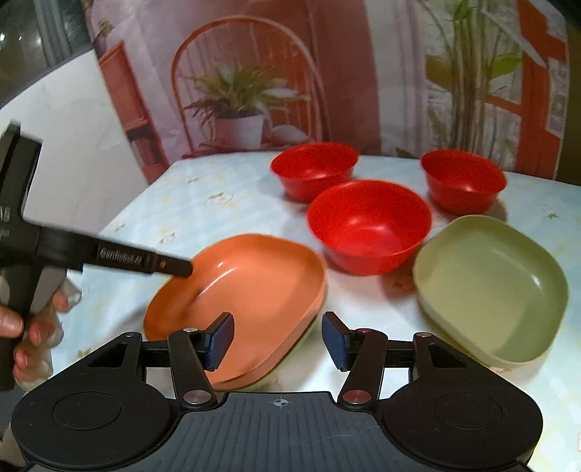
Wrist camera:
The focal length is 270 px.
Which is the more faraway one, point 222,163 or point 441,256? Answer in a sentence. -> Of point 222,163 and point 441,256, the more distant from the viewpoint is point 222,163.
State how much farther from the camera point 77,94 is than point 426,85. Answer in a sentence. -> From the camera, point 77,94 is more distant than point 426,85 by 33.0cm.
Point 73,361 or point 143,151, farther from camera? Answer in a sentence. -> Of the two, point 73,361 and point 143,151, the farther is point 143,151.
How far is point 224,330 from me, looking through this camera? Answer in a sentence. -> The scene depth at point 224,330 is 11.1cm.
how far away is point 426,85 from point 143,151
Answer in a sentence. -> The distance from point 143,151 to point 426,85 is 89.3cm.
